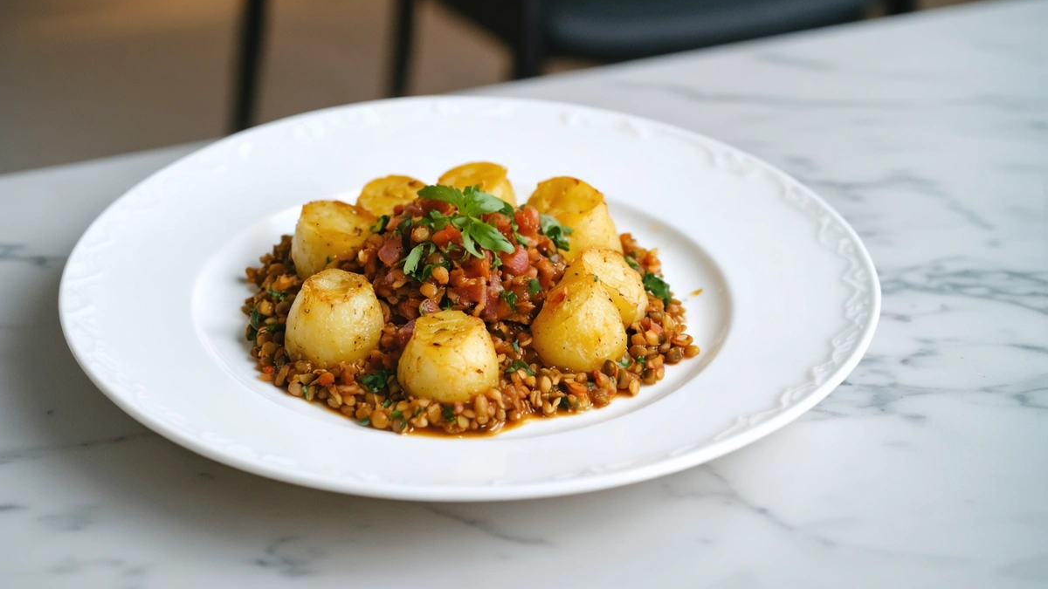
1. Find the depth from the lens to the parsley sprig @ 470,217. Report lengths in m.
0.592 meters.
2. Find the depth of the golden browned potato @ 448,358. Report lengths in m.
0.551 meters.
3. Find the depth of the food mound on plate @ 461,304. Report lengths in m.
0.590 meters.
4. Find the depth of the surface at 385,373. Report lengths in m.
0.573 meters.
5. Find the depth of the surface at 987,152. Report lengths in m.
0.768 meters.
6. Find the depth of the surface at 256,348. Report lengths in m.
0.590 meters.
